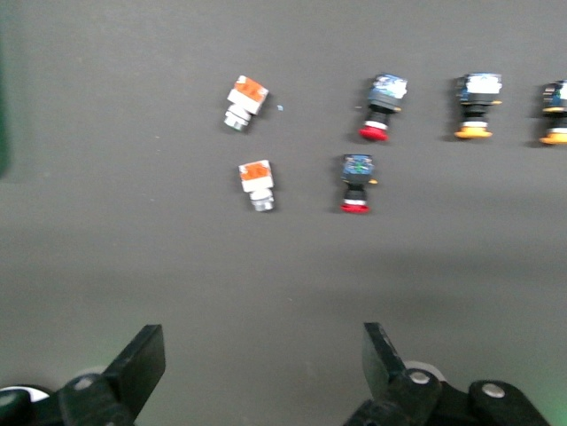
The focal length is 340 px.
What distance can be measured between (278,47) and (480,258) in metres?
0.41

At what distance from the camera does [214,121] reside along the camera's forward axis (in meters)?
0.46

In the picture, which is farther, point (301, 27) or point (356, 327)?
point (356, 327)

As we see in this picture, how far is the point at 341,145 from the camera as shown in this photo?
46.5cm

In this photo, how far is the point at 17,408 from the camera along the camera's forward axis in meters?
0.10

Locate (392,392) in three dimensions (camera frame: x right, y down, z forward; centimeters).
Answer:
(3.1, 5.2, 10.1)

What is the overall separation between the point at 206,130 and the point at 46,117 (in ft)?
0.71

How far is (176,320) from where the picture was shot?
528 mm

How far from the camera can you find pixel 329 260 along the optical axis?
50.4 centimetres

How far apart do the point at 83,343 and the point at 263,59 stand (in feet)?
1.66

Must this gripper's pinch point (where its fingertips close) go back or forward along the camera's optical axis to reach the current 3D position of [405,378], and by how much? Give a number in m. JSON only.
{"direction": "back", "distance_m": 0.058}

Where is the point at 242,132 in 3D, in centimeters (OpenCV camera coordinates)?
(-5.9, -11.3, 46.1)

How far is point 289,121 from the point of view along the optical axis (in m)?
0.46

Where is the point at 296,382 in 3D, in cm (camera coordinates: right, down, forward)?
(1.6, 26.9, 55.5)

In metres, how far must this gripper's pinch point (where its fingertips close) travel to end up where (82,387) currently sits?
0.08

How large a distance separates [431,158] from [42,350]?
660 mm

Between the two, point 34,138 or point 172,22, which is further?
point 34,138

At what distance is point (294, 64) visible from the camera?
440 millimetres

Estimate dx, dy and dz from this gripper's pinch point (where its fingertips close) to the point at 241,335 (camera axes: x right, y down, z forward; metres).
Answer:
(-0.059, 0.123, 0.370)

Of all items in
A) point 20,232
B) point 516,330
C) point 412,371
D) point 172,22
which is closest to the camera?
point 412,371

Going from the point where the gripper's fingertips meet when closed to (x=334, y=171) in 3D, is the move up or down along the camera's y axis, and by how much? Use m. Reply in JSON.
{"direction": "up", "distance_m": 0.124}

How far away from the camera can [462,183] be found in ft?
1.56

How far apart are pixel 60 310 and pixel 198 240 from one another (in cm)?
24.8

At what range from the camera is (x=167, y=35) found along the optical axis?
0.43 meters

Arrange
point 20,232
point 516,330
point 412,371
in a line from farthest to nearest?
point 516,330 > point 20,232 > point 412,371

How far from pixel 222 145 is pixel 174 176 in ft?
0.26

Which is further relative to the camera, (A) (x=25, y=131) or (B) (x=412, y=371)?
(A) (x=25, y=131)
